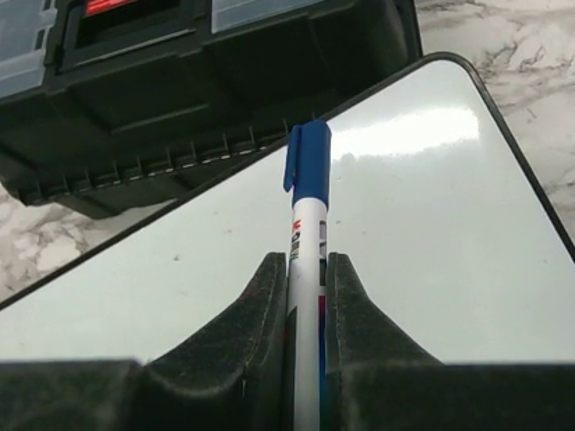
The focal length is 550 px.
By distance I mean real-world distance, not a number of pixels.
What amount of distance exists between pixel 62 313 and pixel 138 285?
6.0 centimetres

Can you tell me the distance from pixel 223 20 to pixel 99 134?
15.5 centimetres

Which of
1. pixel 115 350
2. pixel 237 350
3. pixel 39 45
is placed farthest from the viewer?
pixel 39 45

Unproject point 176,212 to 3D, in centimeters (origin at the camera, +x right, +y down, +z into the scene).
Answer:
(-7.6, -0.2, 38.6)

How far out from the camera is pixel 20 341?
409 mm

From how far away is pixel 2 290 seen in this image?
66.5 cm

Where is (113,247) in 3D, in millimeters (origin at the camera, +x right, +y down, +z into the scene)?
(-121, 22, 394)

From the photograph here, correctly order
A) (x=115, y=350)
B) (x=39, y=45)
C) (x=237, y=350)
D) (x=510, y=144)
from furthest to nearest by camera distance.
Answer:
(x=39, y=45) → (x=115, y=350) → (x=510, y=144) → (x=237, y=350)

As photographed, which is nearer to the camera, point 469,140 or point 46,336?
point 469,140

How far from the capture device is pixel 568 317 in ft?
1.16

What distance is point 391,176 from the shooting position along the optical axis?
0.36 m

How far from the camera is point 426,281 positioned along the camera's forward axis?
1.194 ft

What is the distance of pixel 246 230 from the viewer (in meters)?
0.38

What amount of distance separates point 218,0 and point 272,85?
0.07 metres

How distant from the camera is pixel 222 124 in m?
0.46

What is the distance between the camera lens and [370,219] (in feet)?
1.20

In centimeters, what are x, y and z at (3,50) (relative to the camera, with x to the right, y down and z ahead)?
(-24.1, -14.0, 47.9)

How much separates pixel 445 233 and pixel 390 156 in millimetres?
63

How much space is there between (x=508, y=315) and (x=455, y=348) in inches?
1.64

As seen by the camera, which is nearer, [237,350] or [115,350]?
[237,350]

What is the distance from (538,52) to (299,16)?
284 mm

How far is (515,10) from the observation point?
0.54 metres

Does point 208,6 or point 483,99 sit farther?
point 208,6
